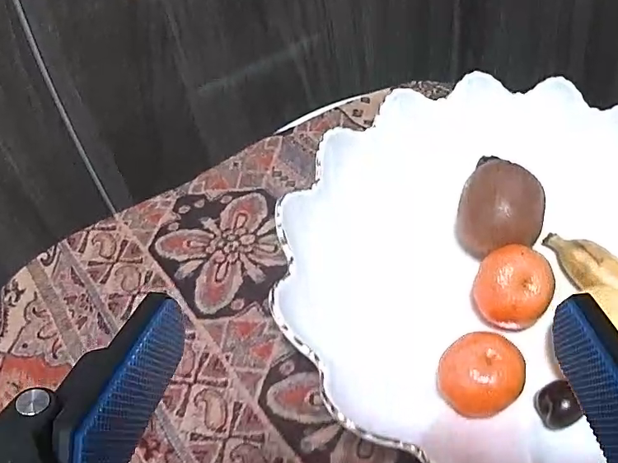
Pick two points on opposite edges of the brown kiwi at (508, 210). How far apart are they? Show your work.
Physical span ≈ 5.3 cm
Endpoints: (459, 203), (543, 216)
Span in the image = √((543 - 459)² + (216 - 203)²) = 85 px
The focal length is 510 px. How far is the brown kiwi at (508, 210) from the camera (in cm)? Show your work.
Distance = focal length · physical span / span in the image = 510 · 5.3 / 85 = 31.8 cm
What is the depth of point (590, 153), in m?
0.343
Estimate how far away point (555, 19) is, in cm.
47.2
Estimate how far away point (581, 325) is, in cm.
9.4
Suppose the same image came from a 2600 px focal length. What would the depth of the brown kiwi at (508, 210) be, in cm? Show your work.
Distance = focal length · physical span / span in the image = 2600 · 5.3 / 85 = 162.1 cm
